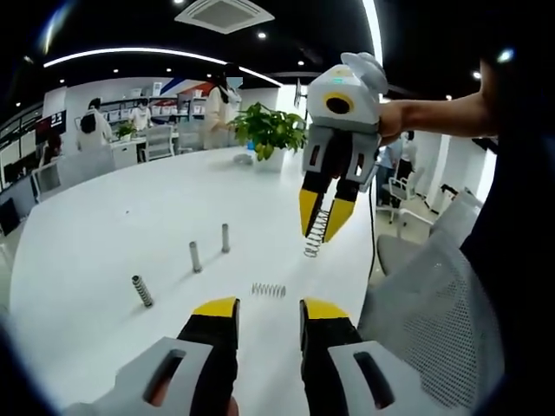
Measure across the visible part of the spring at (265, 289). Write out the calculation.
True span ≈ 5.3 cm
Opposite edges: (251, 288), (285, 291)
Span in the image = √((285 − 251)² + (291 − 288)²) = 34 px
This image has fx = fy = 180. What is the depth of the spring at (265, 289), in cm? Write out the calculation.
Depth = focal length × true span / span in the image = 180 × 5.3 / 34 = 28.1 cm
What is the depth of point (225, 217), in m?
0.46
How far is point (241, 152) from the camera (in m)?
1.29
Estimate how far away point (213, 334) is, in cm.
6.4
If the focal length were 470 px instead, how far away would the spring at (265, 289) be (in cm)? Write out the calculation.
Depth = focal length × true span / span in the image = 470 × 5.3 / 34 = 73.3 cm
